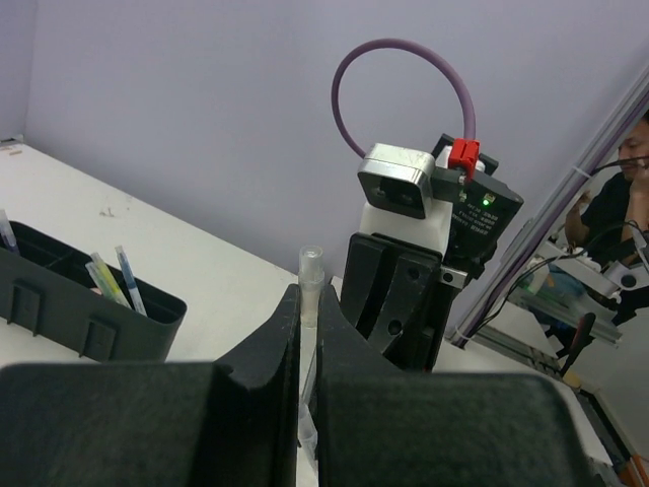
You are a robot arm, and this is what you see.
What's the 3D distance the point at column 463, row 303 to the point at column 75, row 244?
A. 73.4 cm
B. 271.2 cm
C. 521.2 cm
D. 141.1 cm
A
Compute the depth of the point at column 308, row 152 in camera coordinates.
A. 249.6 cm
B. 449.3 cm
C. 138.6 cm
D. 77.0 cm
D
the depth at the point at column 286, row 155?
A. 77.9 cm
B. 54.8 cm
A
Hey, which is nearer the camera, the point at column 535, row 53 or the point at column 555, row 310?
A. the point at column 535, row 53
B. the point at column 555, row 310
A
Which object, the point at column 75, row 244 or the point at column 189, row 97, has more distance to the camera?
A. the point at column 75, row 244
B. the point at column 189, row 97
B
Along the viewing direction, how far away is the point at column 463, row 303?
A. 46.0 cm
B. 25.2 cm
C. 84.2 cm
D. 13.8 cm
C
